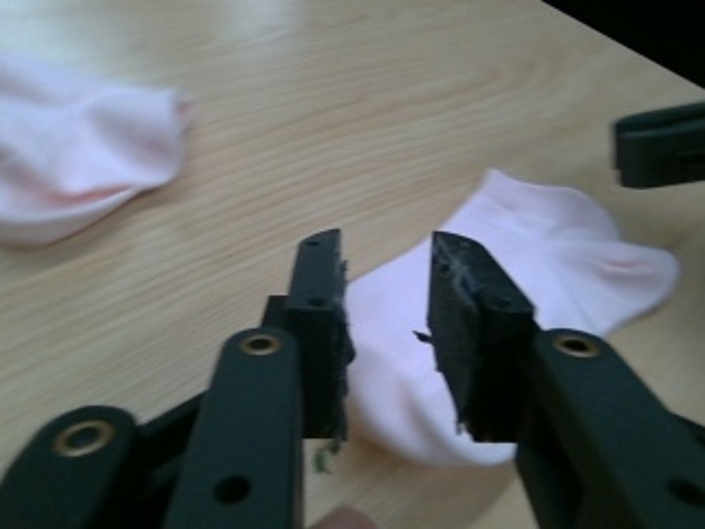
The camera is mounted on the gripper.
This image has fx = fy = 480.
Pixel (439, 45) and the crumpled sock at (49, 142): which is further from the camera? pixel (439, 45)
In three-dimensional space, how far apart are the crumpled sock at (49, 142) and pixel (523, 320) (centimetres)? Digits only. 18.4
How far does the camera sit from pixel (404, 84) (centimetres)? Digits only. 30.8
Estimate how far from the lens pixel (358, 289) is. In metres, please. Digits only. 0.176
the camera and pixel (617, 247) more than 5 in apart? Yes.
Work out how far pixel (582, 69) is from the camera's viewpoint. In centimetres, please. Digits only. 40.1
